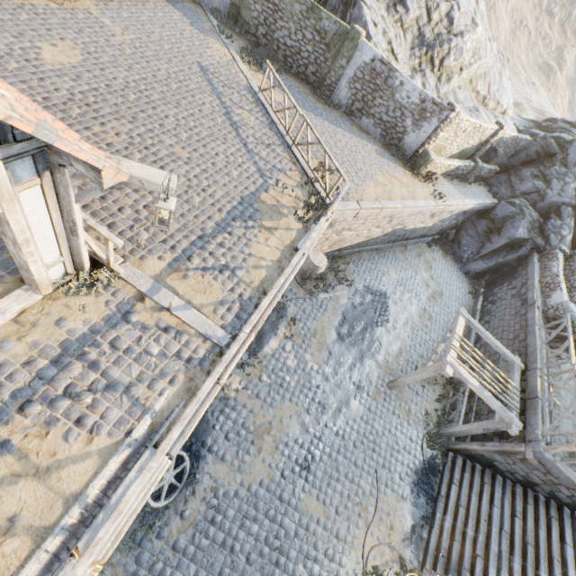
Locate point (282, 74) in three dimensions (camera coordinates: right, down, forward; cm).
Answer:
(-31, -1123, 1512)

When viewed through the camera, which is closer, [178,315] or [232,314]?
[178,315]

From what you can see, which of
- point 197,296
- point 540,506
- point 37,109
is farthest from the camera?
point 540,506

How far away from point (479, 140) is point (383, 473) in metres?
19.5

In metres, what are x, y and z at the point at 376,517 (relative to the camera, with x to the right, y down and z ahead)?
(2.77, 7.15, 8.98)

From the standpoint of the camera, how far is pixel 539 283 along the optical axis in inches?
614

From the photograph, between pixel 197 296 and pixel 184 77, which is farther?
pixel 184 77

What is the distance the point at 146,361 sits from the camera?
545 cm

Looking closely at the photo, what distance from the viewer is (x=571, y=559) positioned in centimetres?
859

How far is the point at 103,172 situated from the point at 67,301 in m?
3.25

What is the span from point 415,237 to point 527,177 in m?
8.91

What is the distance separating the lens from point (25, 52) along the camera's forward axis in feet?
26.9

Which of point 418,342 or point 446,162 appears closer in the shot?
point 418,342

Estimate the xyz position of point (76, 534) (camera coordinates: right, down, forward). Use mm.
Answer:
(-2898, 3380, 3955)

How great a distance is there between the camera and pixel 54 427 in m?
4.44

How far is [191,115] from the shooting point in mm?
10016

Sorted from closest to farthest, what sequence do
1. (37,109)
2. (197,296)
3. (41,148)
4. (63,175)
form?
1. (37,109)
2. (41,148)
3. (63,175)
4. (197,296)

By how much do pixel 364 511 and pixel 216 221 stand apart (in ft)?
32.3

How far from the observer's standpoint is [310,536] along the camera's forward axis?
314 inches

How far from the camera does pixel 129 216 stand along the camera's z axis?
22.7 ft

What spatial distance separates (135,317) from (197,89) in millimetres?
9746

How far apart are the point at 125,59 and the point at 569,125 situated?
34215 mm

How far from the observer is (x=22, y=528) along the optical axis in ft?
12.5
